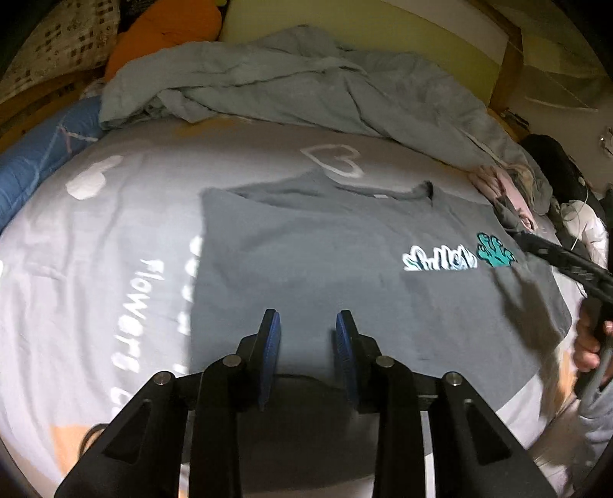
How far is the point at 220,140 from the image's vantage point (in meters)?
0.354

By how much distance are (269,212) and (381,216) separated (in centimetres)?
13.6

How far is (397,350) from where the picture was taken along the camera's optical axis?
15.2 cm

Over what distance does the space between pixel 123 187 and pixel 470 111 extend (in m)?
0.964

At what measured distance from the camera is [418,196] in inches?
12.98

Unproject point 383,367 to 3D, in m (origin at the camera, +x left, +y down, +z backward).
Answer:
(-0.029, 0.041, -0.075)

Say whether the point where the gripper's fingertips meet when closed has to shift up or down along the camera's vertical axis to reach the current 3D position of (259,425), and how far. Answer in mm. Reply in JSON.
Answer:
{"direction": "down", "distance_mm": 62}

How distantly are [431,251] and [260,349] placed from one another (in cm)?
22.9

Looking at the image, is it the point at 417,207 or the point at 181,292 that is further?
the point at 417,207

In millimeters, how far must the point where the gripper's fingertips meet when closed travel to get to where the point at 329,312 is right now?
37

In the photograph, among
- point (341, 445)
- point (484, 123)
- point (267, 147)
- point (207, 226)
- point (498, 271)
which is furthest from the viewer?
point (484, 123)

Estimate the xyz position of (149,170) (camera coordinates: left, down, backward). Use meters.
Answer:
(0.217, -0.119, -0.262)

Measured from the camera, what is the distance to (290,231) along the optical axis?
21.4cm

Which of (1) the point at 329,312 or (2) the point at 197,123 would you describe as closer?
(1) the point at 329,312

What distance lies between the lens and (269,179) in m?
0.289

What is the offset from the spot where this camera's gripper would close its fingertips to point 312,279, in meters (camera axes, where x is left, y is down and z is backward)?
(-0.006, -0.017, -0.051)

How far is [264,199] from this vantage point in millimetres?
237

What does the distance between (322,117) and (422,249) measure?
40.1 centimetres

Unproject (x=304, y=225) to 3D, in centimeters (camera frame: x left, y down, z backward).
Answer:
(0.0, -2.9, -22.5)

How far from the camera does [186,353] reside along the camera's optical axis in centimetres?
13.1

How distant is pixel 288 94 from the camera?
464 millimetres

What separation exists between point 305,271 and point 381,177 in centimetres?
25.8

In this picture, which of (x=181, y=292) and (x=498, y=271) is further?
(x=498, y=271)

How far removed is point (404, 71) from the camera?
0.600 m

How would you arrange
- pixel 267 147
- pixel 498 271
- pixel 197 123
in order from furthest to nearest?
pixel 197 123, pixel 267 147, pixel 498 271

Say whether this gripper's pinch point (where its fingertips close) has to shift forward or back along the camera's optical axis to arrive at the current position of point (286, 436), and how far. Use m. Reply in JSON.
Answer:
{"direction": "back", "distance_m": 0.026}

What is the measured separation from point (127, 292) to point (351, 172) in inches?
13.34
